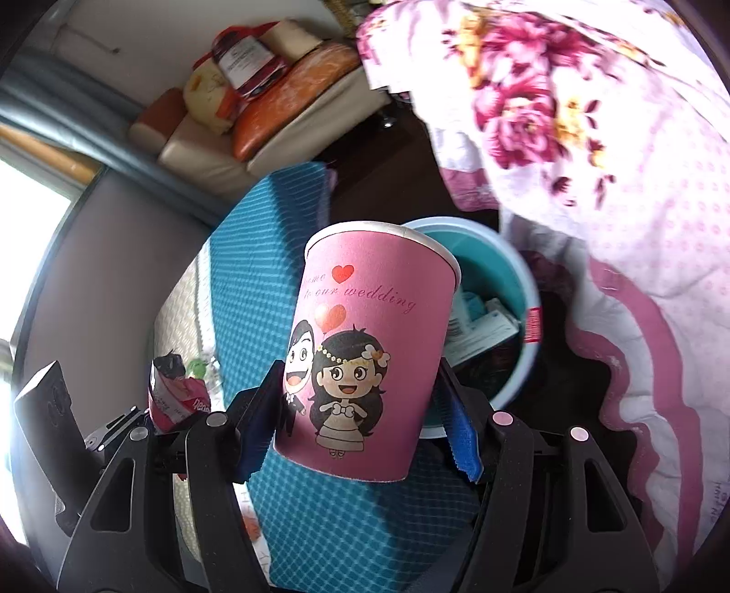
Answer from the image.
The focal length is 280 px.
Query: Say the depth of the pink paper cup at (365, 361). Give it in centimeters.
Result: Approximately 8.7 cm.
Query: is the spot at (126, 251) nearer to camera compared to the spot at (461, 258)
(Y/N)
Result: N.
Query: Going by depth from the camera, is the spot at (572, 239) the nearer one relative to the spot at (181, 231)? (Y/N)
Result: Y.
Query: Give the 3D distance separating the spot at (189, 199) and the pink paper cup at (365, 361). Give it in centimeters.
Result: Approximately 122.4 cm.
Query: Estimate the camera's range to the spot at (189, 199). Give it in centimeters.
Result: Approximately 97.9 cm.
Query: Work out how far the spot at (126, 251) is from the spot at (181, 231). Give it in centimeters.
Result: Approximately 33.5 cm.
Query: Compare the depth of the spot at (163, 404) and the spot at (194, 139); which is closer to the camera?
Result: The spot at (163, 404).
